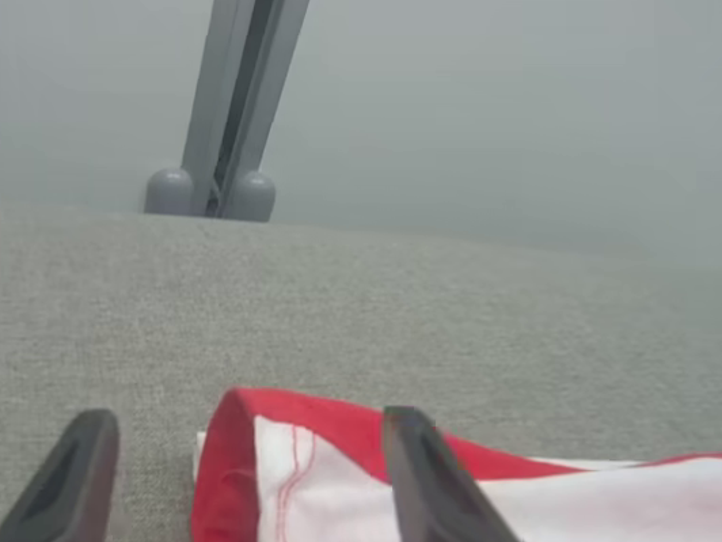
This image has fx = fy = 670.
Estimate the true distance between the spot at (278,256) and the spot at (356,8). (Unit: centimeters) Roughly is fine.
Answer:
33 centimetres
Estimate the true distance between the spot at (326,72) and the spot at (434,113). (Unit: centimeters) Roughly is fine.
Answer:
11 centimetres
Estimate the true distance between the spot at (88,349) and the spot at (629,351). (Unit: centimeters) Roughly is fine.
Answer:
24 centimetres
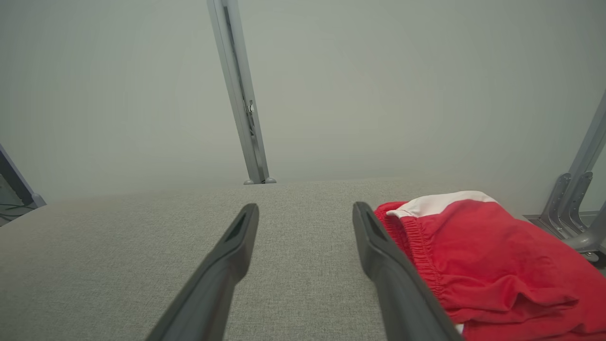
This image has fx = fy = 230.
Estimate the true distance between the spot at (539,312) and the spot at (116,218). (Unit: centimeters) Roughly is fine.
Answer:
62 centimetres
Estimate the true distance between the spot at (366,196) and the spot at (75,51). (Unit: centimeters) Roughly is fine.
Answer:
94 centimetres
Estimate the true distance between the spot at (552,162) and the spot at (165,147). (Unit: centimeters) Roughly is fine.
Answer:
125 centimetres
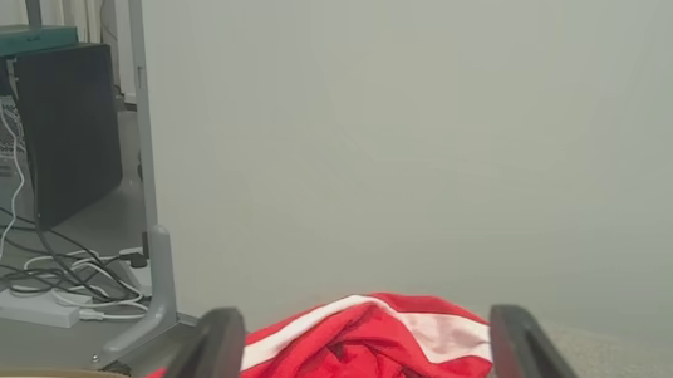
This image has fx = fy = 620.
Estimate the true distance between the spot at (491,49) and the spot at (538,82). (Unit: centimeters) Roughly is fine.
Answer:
7 centimetres
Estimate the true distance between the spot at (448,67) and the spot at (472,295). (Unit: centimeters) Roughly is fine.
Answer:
32 centimetres
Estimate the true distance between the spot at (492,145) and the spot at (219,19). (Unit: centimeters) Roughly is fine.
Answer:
43 centimetres
